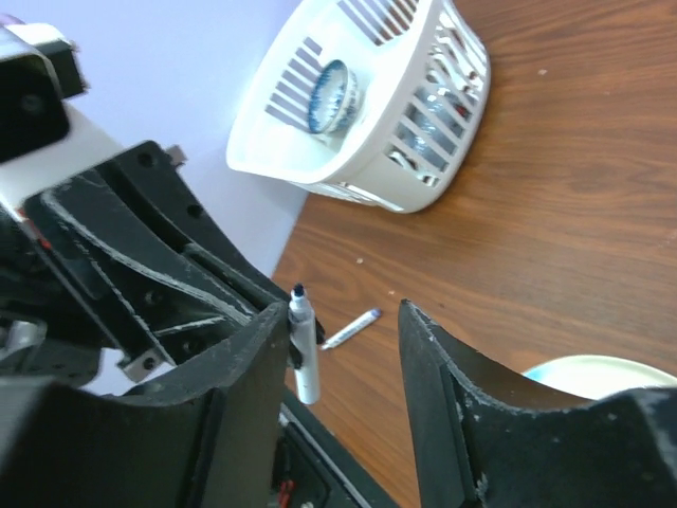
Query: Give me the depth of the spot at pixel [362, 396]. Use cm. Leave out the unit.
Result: 50.9
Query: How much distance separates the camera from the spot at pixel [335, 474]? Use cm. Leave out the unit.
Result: 50.0
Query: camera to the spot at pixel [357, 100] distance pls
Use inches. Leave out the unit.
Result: 25.6
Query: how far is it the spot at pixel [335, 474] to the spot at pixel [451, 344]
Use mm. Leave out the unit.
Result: 464
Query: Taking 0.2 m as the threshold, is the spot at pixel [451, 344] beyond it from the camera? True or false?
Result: false
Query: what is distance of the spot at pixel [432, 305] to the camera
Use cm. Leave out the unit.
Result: 47.6
